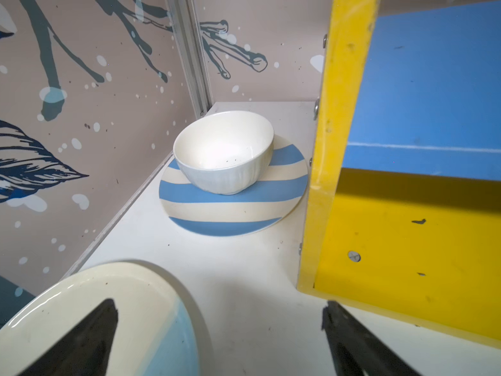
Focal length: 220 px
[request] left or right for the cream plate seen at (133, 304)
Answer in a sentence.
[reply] Measured against the claw, the cream plate seen at (133, 304) lies left.
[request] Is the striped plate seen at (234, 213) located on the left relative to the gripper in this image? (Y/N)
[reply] N
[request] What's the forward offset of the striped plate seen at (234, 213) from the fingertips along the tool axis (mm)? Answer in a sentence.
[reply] Projected onto the approach axis, the distance from the fingertips to the striped plate seen at (234, 213) comes to 153 mm.
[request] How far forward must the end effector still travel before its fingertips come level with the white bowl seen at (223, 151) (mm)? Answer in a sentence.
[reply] The axial distance from the jaws to the white bowl seen at (223, 151) is 233 mm.
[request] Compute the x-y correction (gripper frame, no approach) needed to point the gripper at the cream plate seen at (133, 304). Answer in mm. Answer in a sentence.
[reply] The sideways and vertical offset from the gripper's axis to the cream plate seen at (133, 304) is 82 mm to the left and 93 mm down.
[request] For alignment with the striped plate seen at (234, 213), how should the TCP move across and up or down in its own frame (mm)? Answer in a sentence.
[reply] The in-plane displacement from the gripper axis to the striped plate seen at (234, 213) amounts to 15 mm to the right and 53 mm down.
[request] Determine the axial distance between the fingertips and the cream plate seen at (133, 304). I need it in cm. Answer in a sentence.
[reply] Along where the gripper points, the separation between its tips and the cream plate seen at (133, 304) is 7.1 cm.
